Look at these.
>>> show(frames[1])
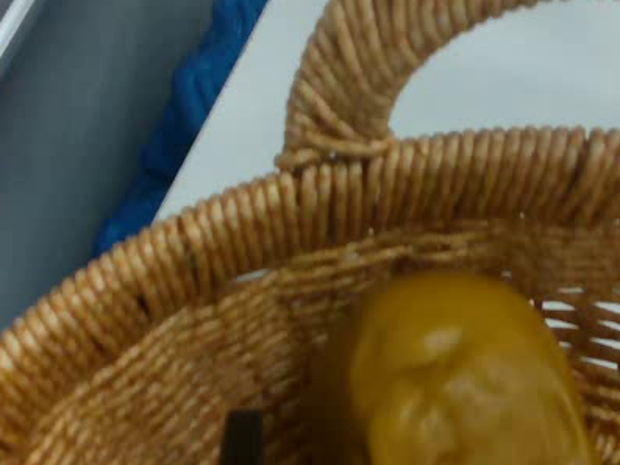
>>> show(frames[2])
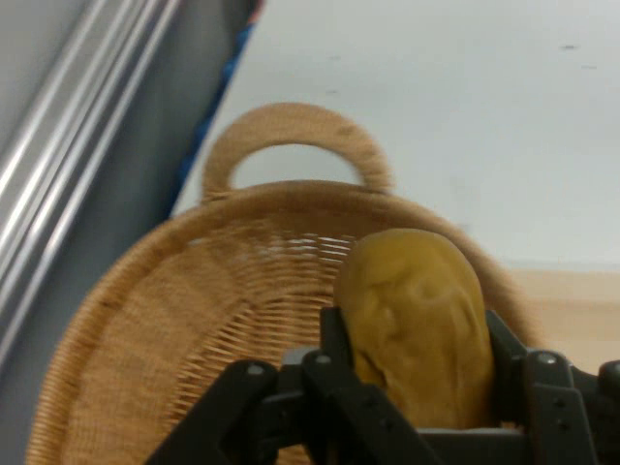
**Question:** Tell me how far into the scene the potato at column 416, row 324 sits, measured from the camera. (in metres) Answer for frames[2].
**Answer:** 0.151

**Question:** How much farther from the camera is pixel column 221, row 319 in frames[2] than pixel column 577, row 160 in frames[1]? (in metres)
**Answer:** 0.200

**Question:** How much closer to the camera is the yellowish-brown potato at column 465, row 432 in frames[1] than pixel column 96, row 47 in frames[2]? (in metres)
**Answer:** 0.412

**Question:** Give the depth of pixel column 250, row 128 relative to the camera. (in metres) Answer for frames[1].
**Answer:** 0.298

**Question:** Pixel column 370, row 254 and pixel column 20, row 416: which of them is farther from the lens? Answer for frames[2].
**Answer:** pixel column 20, row 416

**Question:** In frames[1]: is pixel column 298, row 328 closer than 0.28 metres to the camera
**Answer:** Yes

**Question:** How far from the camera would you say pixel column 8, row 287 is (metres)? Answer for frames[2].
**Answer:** 0.482

